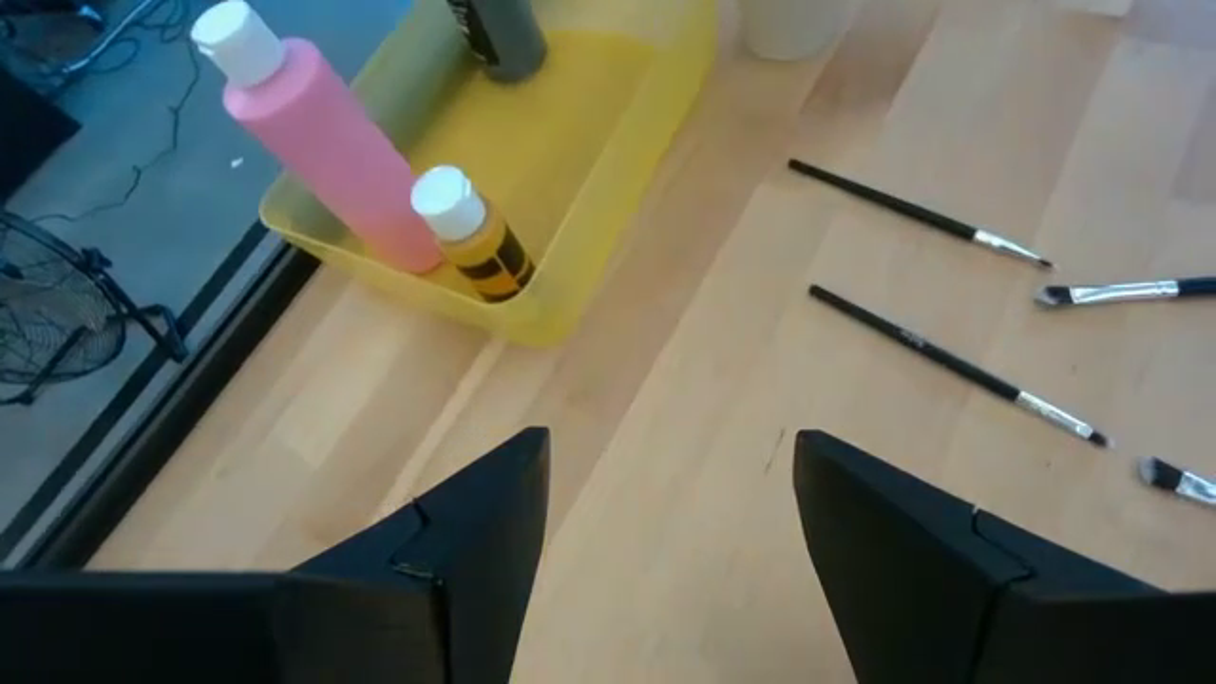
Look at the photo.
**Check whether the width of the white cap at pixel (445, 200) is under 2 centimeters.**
Nope.

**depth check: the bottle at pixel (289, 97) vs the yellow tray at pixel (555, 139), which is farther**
yellow tray

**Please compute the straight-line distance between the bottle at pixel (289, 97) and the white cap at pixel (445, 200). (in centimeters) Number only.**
8.1

